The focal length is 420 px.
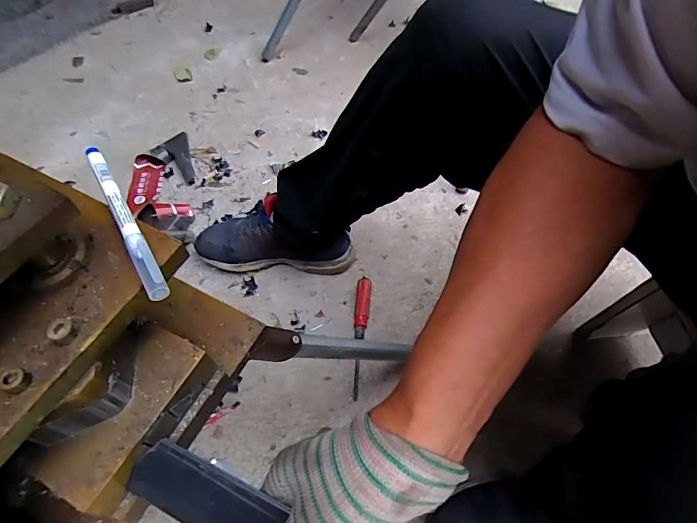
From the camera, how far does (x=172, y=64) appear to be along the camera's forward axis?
114.1cm

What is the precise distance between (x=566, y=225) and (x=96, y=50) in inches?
52.96

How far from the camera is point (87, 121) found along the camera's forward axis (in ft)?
3.245

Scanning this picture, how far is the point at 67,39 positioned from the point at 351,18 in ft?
2.706

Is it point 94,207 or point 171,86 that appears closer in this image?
point 94,207

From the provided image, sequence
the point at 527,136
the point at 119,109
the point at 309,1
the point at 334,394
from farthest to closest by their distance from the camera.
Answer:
the point at 309,1
the point at 119,109
the point at 334,394
the point at 527,136

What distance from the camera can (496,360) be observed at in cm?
24.0

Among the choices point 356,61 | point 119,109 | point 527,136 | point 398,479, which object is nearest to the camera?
point 398,479

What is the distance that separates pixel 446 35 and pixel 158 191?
0.700m

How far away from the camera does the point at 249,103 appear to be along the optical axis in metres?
1.022

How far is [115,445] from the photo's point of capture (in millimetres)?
257

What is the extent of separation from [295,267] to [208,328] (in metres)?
0.403

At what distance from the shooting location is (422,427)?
220 mm

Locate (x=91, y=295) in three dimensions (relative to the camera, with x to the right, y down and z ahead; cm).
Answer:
(-14.9, 2.0, 24.2)

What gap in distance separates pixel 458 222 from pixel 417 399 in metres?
0.643

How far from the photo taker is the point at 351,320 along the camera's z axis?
0.714 metres

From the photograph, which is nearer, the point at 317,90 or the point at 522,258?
the point at 522,258

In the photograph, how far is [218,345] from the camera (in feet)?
1.168

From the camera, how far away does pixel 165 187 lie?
0.884 m

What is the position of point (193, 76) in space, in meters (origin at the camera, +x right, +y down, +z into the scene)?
(-0.402, -0.481, 1.082)

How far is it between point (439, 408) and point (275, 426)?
1.513 ft

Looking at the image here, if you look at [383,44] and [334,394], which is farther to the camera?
[383,44]

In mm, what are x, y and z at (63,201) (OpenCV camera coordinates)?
(-149, -31, 217)
